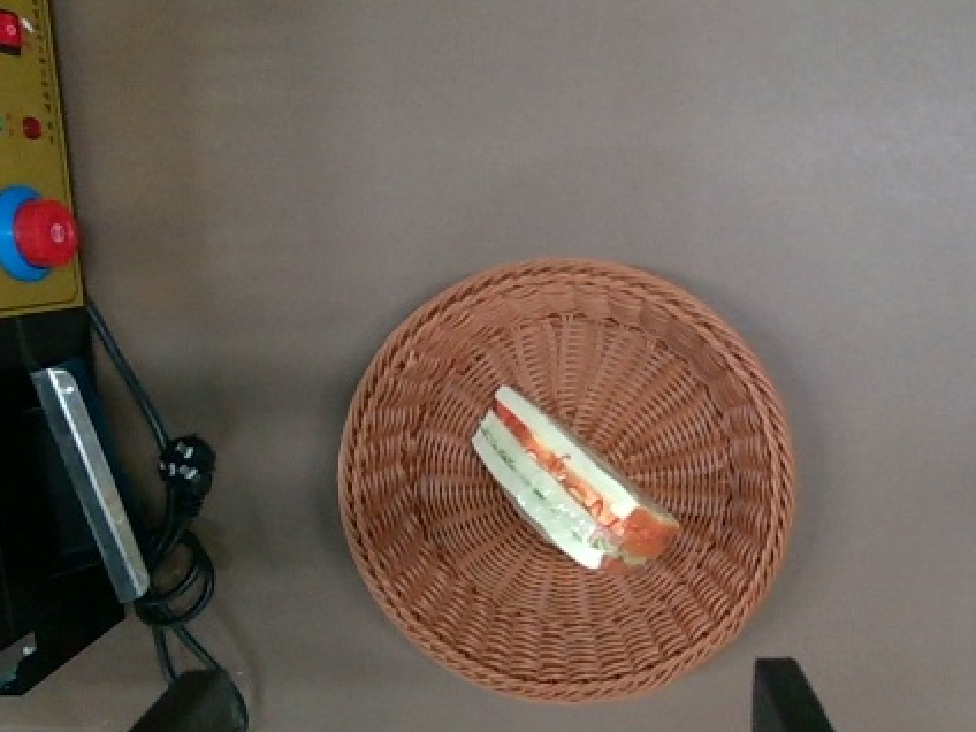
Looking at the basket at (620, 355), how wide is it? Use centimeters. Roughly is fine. About 30 cm
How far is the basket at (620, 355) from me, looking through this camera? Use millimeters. About 600 mm
